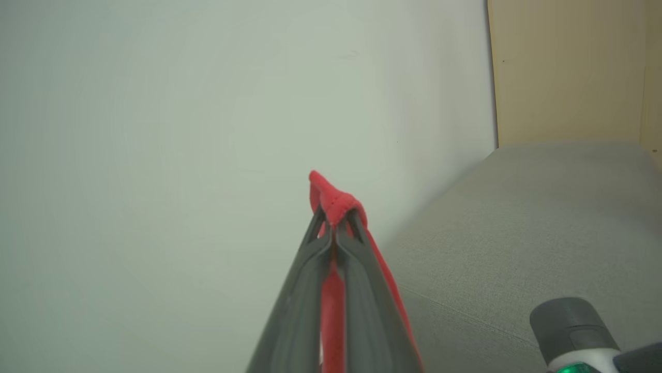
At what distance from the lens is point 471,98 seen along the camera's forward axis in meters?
1.191

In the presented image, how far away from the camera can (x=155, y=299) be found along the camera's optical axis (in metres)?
0.464

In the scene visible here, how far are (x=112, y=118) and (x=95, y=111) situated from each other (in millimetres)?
24

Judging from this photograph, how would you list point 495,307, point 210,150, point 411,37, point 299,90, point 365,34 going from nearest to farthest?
point 495,307
point 210,150
point 299,90
point 365,34
point 411,37

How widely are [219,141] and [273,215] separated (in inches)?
8.21

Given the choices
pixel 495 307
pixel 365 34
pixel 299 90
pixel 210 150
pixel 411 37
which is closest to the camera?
pixel 495 307

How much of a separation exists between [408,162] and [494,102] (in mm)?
792

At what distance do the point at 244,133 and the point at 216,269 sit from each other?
0.997 ft

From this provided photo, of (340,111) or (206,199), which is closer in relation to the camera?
(206,199)

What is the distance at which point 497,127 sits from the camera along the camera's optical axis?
1293 millimetres

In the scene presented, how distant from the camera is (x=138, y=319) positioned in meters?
0.446

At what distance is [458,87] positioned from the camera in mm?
1123

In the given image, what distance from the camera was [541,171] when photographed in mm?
828

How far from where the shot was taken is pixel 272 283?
0.620 m

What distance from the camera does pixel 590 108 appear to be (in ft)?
3.272

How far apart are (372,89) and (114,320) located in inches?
33.10

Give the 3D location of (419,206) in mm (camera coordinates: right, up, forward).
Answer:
(352, -41, 1009)

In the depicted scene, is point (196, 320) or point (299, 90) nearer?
point (196, 320)

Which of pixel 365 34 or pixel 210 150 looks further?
pixel 365 34

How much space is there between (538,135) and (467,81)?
44.4 cm

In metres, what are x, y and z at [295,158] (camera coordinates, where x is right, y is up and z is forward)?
(-0.095, 0.096, 0.636)

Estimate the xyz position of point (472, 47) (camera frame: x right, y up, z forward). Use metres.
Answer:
(0.671, 0.712, 1.166)

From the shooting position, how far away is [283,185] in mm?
623
